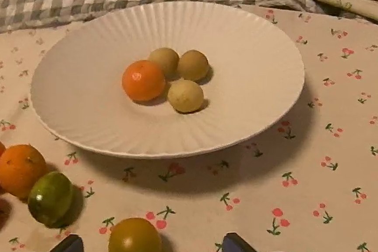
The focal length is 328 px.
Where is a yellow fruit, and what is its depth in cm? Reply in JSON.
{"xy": [134, 247], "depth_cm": 16.1}
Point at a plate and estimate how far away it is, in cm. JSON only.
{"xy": [84, 91], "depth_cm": 26.0}
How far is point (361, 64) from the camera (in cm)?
25.5
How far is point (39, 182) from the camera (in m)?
0.197
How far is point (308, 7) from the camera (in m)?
0.316
